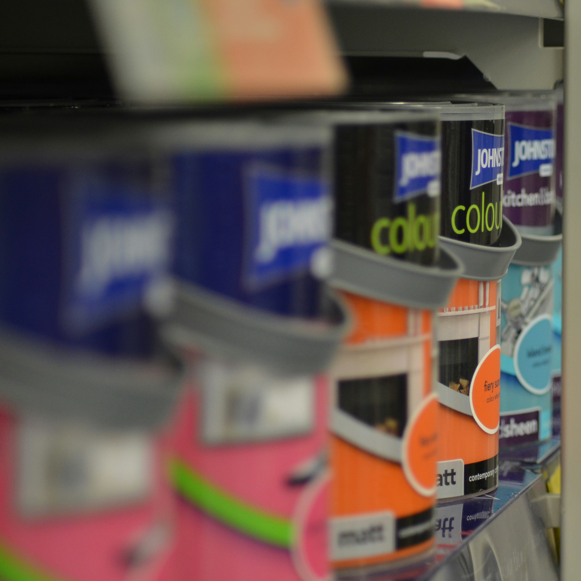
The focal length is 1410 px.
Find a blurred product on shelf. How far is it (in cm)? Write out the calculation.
Pixel: (386, 335)
Edge pixels: (382, 567), (393, 114)
Span in the image = √((393 - 382)² + (567 - 114)²) = 453 px
Actual span ≈ 18.5 cm
Depth = focal length × actual span / span in the image = 1410 × 18.5 / 453 = 57.6 cm
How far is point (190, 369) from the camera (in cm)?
48.8
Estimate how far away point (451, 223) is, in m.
0.663
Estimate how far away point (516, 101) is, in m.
0.750
